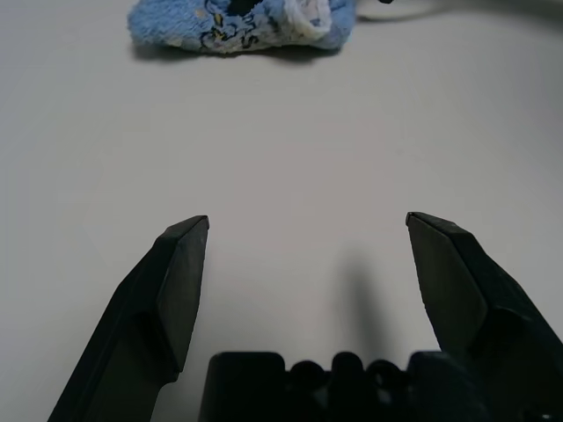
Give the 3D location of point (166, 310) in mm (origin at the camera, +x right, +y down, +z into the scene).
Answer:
(-27, 23, 81)

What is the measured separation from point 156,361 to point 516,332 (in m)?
0.083

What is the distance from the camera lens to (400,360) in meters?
0.143

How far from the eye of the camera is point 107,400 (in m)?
0.064

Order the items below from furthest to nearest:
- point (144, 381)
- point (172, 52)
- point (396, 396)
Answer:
point (172, 52)
point (144, 381)
point (396, 396)

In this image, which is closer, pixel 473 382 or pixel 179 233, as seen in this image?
pixel 473 382

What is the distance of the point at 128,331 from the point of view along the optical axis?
73mm

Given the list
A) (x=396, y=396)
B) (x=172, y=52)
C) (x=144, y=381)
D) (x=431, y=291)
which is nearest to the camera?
(x=396, y=396)

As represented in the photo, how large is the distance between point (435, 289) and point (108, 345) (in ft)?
0.293

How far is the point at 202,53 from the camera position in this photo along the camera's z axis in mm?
260

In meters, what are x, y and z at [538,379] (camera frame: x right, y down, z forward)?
(0.051, 0.033, 0.069)

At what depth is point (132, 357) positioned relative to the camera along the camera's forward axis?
74 millimetres

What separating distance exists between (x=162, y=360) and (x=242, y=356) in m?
0.031

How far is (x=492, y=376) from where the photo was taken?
81 mm

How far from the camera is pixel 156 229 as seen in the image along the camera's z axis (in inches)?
6.79

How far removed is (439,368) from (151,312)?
2.27 inches

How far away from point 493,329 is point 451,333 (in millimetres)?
15

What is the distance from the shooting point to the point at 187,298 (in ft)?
0.321

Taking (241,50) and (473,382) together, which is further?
(241,50)

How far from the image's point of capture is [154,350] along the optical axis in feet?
0.267

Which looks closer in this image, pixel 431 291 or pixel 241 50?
pixel 431 291

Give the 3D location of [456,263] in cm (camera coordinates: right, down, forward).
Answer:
(4.7, 1.4, 9.3)

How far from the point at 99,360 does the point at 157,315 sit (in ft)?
0.047
